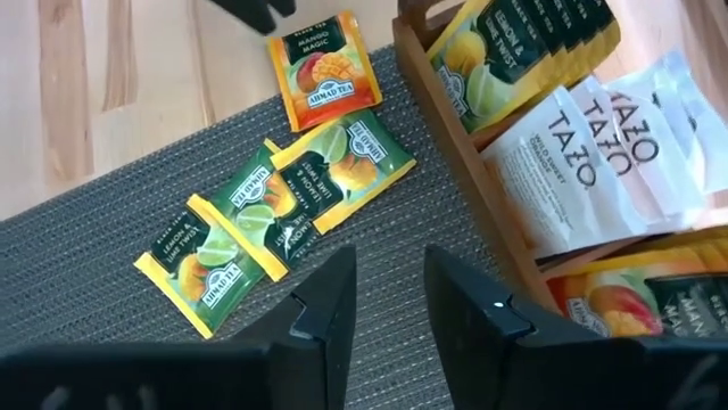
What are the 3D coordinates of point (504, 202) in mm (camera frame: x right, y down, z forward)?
(71, 0, 184)

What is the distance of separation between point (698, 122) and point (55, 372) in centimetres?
20.4

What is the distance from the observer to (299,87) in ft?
0.848

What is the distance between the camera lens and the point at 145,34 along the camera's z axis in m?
0.292

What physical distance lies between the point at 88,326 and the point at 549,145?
314 millimetres

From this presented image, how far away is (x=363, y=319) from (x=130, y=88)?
0.818 feet

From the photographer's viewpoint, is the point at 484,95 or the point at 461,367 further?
the point at 484,95

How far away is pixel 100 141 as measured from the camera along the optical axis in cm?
28.2

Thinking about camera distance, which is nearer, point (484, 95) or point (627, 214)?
point (627, 214)

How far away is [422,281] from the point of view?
23.0cm

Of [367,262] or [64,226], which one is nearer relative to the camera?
[367,262]

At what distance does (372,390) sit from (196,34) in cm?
28.5

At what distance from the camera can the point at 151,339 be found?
0.250 meters

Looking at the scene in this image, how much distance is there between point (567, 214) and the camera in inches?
6.69

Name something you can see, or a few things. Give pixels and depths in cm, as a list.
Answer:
- orange mango sachet (322,71): 25.7 cm

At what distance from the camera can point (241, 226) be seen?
0.814 feet

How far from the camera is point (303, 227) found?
242 mm

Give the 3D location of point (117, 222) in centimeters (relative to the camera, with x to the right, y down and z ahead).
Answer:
(-17.8, 1.4, 26.8)
